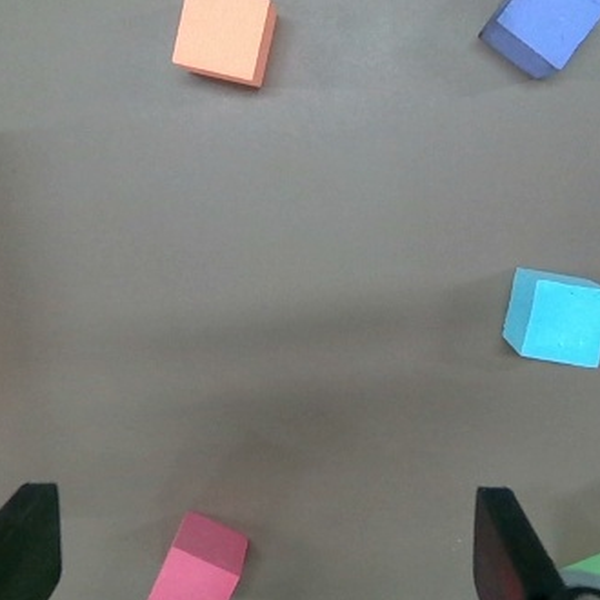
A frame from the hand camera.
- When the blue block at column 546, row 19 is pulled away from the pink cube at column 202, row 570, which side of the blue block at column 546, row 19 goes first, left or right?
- Right
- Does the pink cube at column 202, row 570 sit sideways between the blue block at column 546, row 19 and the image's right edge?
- No
